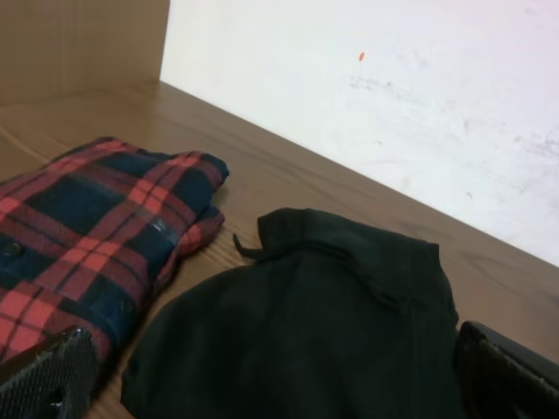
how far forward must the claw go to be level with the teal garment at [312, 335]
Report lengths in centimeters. 12 cm
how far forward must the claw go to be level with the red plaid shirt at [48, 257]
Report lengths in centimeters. 13 cm
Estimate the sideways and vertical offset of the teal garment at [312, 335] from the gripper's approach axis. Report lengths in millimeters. Right 31 mm and down 113 mm
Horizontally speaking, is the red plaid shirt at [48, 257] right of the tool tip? No
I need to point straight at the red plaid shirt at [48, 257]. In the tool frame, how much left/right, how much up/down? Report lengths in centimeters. Left 14 cm and down 6 cm
